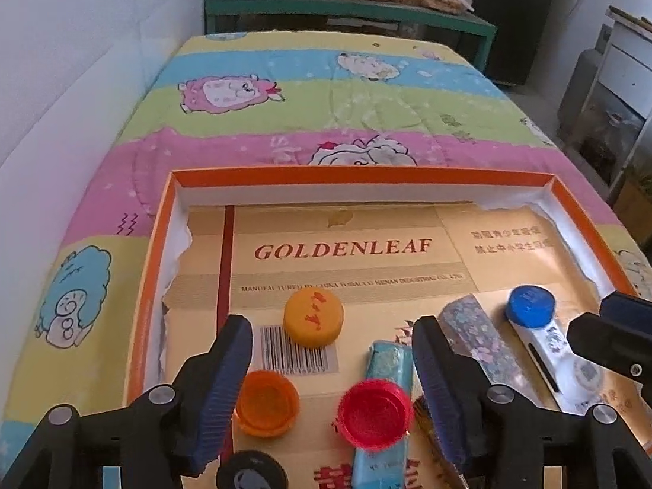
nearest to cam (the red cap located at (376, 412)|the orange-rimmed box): red cap
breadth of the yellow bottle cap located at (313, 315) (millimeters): 29
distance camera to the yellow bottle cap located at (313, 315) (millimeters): 173
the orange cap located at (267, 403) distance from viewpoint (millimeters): 144
